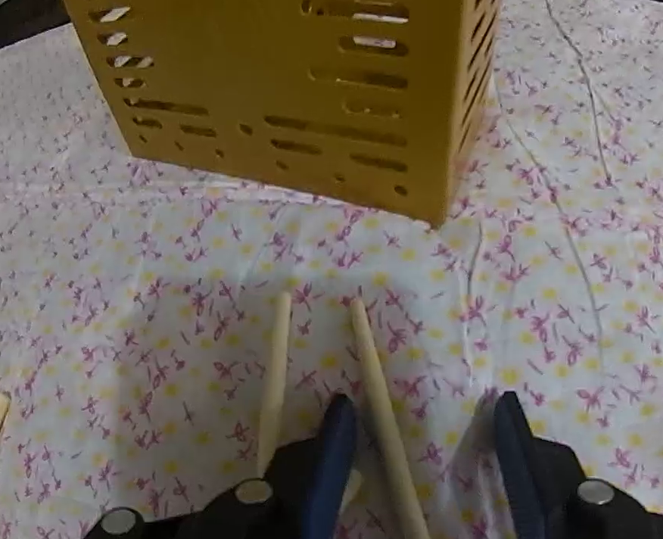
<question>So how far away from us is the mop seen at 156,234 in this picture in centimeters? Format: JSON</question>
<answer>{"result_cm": null}</answer>
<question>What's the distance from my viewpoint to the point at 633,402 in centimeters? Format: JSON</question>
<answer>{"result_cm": 11.0}</answer>
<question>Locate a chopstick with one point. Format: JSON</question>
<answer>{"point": [399, 468]}</answer>
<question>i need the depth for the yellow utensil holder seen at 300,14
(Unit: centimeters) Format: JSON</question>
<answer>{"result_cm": 11.2}</answer>
